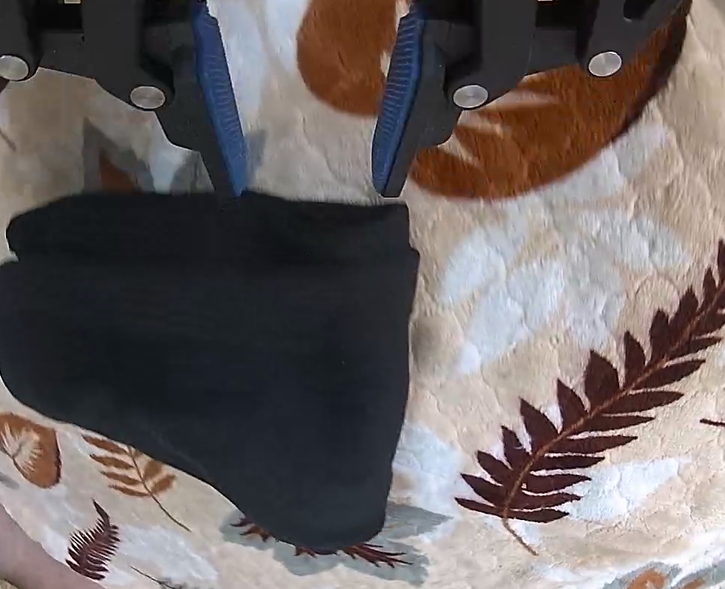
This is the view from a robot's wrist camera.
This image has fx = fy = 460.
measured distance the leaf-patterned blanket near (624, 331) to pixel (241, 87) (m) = 0.19
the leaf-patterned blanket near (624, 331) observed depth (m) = 0.17
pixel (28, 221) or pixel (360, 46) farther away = pixel (28, 221)
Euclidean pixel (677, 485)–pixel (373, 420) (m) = 0.17
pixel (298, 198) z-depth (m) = 0.19
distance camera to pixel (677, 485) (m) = 0.19
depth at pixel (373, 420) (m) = 0.19
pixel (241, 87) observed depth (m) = 0.17
